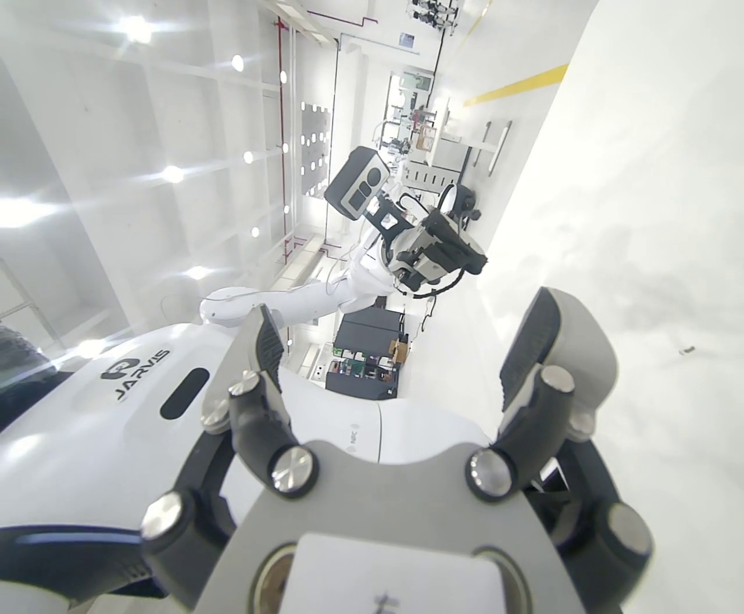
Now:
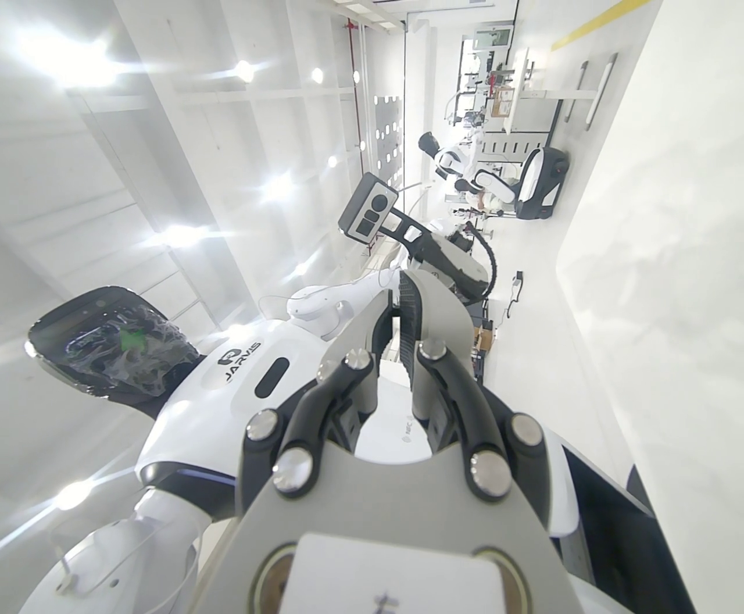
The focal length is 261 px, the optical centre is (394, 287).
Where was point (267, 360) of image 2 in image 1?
[179, 371]
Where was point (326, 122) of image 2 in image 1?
[244, 113]
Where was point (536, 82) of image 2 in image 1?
[451, 128]
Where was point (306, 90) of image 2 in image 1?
[221, 74]
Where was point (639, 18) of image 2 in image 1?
[526, 98]
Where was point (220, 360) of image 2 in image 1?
[104, 374]
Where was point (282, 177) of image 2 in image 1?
[180, 162]
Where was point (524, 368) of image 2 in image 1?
[435, 378]
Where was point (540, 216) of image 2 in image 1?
hidden
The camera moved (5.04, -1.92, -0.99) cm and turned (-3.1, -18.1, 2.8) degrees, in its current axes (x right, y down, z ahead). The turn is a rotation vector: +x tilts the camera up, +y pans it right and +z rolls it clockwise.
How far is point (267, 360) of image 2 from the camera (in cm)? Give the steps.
In image 1: (179, 371)
Lens distortion: small
Without the rotation = (179, 371) rotated by (3.1, 18.1, -2.8) degrees = (297, 350)
Disparity in x = 297 − 267 = 30 px
Pixels from centre = 297 − 394 = -97 px
Depth = (focal length × move right − pixels from centre × move ahead) ÷ disparity = (261 × 5.04 − (-97) × (-0.99)) ÷ 30 = (1315.44 − 96.03) ÷ 30 = 1219.41 ÷ 30 = 40.6 cm
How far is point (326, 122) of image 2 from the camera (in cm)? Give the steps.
In image 1: (244, 113)
Lens distortion: small
Without the rotation = (244, 113) rotated by (3.1, 18.1, -2.8) degrees = (329, 120)
Disparity in x = 329 − 326 = 3 px, too small to triangulate
Depth ≈ 548.8 cm
